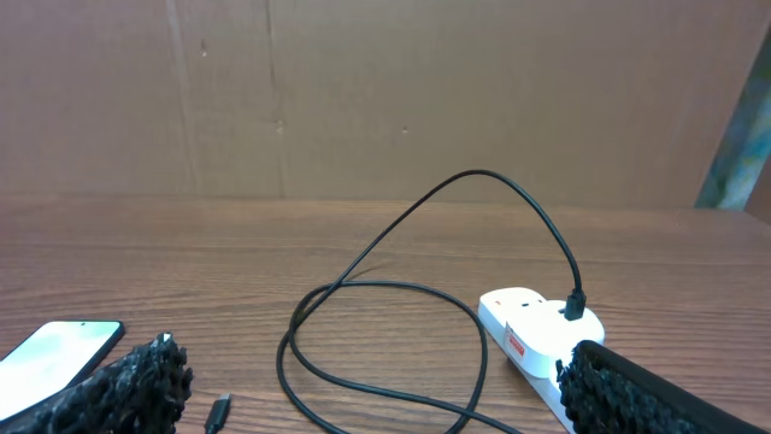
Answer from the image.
Gripper shoves the phone at pixel column 57, row 356 sideways, camera view: which way does it go, right or left?
Answer:
left
Which should a helper touch first if told to work through the objects from left to right in this photo, the black plug at pixel column 576, row 299 or the phone at pixel column 57, row 356?
Answer:
the phone
